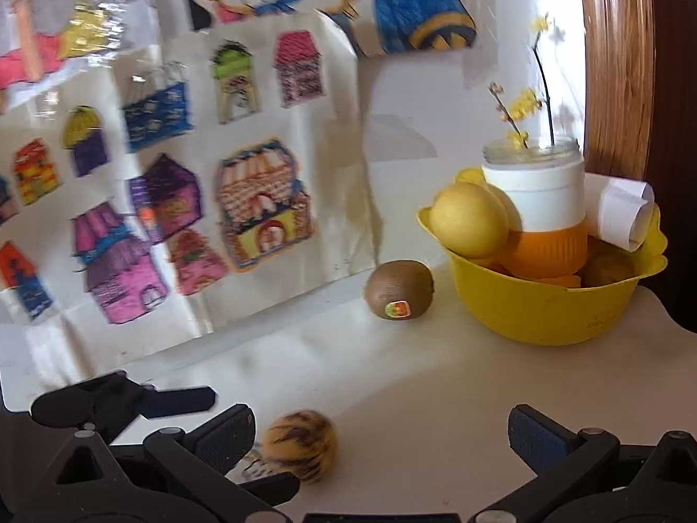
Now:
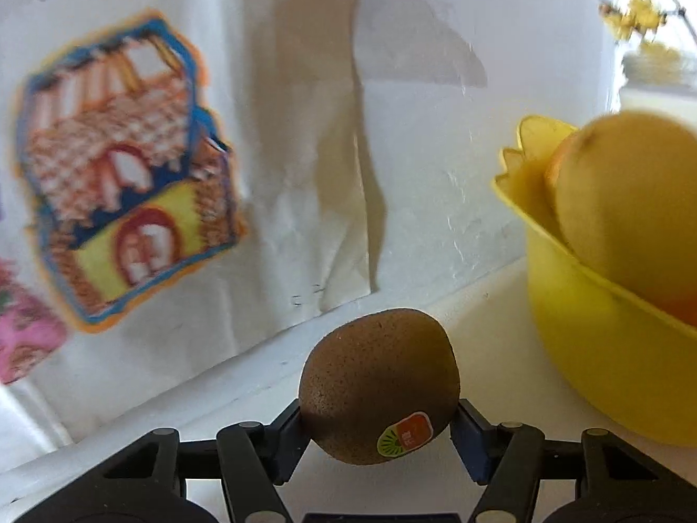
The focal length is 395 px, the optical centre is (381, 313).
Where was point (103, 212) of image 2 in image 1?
[253, 220]
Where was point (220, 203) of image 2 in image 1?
[304, 219]
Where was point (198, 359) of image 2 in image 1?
[286, 292]
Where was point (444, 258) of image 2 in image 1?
[416, 249]
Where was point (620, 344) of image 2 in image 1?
[468, 279]
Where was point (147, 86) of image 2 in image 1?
[274, 169]
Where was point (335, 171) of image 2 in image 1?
[355, 205]
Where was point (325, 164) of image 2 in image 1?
[351, 203]
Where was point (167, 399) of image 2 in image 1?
[266, 313]
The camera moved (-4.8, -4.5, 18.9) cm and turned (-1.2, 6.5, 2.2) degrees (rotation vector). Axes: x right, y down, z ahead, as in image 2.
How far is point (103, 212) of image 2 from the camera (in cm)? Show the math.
Match in image 1: (253, 220)
Lens distortion: too large to triangulate
Depth by eye: about 11.0 cm
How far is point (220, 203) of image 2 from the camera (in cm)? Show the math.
Match in image 1: (304, 219)
Lens distortion: too large to triangulate
Depth by eye: about 13.6 cm
